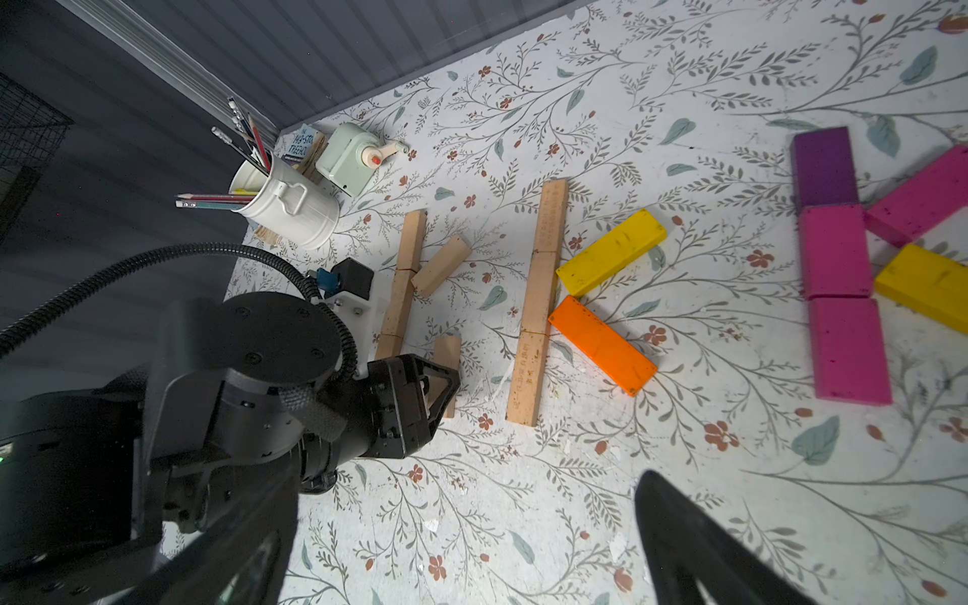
[request] With respect to the gripper, is the purple block at 823,166 located on the left or on the right?
[reply] Right.
[request] To aim at the purple block at 823,166, must I shift up or down in what my camera sees?
[reply] Up.
[request] Estimate the left/right move needed to align the gripper with the slanted tan block at 440,266. In centimeters, please. Say it as you would aloud.
[reply] Four centimetres to the left.
[request] Which direction and how far sideways to align the fingertips with the orange block at 603,345? In centimeters, please. Say it as you would aloud.
[reply] Eleven centimetres to the right.
[request] What forward distance along the gripper's pointing direction separates the fingertips from the yellow block at 610,252? In centimeters, please. Say it as you would aloud.
[reply] Twenty-two centimetres.
[request] Is the tool tip left of the yellow block at 610,252? Answer yes or no.
[reply] Yes.
